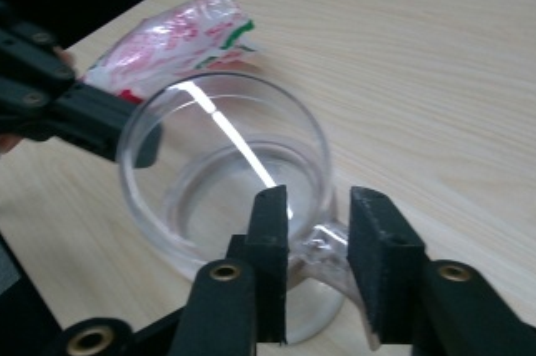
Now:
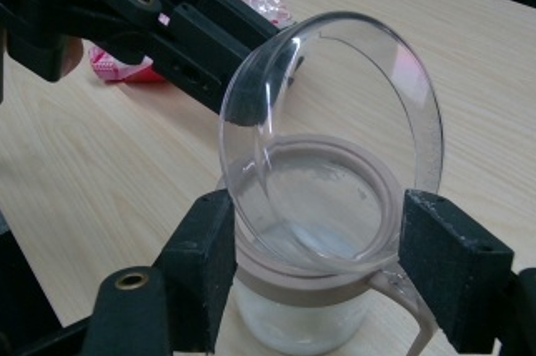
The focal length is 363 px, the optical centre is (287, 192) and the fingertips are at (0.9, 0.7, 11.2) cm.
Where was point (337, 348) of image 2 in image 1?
[319, 331]
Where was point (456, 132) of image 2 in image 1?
[428, 95]
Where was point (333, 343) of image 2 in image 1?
[315, 327]
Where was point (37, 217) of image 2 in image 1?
[43, 249]
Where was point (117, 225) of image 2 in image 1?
[112, 246]
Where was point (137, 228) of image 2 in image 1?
[130, 247]
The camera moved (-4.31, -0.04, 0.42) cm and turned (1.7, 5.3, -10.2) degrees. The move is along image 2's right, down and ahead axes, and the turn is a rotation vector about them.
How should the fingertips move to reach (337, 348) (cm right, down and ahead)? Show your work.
Same point in image 1: (319, 331)
Lens distortion: small
Corrected for the turn = (319, 331) rotated by (-1.7, -5.3, 10.2) degrees = (259, 344)
Parallax in x = 259 - 337 = -78 px
Pixels from centre = 259 - 287 = -28 px
Depth = (focal length * move right - pixels from centre * move ahead) / parallax = (363 * (-4.31) - (-28) * 0.42) / (-78) = (-1564.53 - (-11.76)) / (-78) = -1552.77 / (-78) = 19.9 cm
Right of the camera = (x - centre x) * depth / focal length = (337 - 287) * 19.9 / 363 = 2.7 cm
Down from the camera = (y - centre y) * depth / focal length = (348 - 192) * 19.9 / 363 = 8.6 cm
From the fingertips = (right, down, depth) - fingertips = (2.7, 8.6, 19.9) - (0.9, 0.7, 11.2) = (1.8, 7.9, 8.7) cm
Would closing now pinch that exact spot? no
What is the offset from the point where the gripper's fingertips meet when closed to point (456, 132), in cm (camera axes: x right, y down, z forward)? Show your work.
Same point in image 1: (428, 95)
Lens distortion: small
Corrected for the turn = (428, 95) rotated by (-1.7, -5.3, 10.2) degrees = (403, 132)
Parallax in x = 403 - 456 = -53 px
Pixels from centre = 403 - 287 = 116 px
Depth = (focal length * move right - pixels from centre * move ahead) / parallax = (363 * (-4.31) - 116 * 0.42) / (-53) = (-1564.53 - 48.72) / (-53) = -1613.25 / (-53) = 30.4 cm
Right of the camera ≈ 14.3 cm
Down from the camera ≈ -5.1 cm
From the fingertips = (right, down, depth) - fingertips = (14.3, -5.1, 30.4) - (0.9, 0.7, 11.2) = (13.4, -5.8, 19.2) cm
Would closing now pinch that exact spot? no
